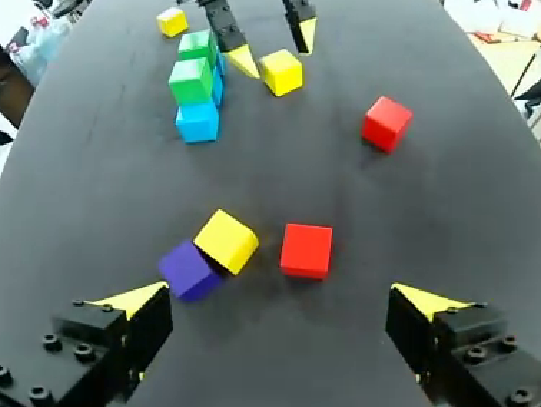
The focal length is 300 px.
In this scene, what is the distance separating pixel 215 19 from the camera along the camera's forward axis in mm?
227

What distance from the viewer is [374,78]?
0.929ft

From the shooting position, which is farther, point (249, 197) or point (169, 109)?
point (169, 109)

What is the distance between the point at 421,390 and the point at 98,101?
0.450m

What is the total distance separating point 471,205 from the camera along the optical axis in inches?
8.43

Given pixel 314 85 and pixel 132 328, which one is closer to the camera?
pixel 132 328

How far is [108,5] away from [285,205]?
23.84 inches

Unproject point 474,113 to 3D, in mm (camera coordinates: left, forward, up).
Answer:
(-212, 251, 89)

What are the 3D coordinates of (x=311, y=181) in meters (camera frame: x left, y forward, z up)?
(-0.033, 0.243, 0.018)

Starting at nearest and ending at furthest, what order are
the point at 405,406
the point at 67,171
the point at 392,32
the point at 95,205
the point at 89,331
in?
the point at 89,331 → the point at 405,406 → the point at 95,205 → the point at 67,171 → the point at 392,32

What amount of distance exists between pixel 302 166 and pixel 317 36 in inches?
7.40

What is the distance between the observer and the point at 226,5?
224mm

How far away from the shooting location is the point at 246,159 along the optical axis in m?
0.259

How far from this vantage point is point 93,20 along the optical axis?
44.9 cm

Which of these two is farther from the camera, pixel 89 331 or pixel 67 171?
pixel 67 171

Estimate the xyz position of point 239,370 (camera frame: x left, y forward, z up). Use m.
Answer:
(0.022, 0.188, -0.118)

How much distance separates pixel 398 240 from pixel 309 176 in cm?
8.8

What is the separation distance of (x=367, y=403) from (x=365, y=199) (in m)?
0.155

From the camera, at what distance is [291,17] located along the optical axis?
25.3 cm

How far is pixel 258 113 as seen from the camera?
0.279 metres

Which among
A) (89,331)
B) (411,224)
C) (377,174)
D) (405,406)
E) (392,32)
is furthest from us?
(392,32)

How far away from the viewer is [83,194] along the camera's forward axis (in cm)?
26.8

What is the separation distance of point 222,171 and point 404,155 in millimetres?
159
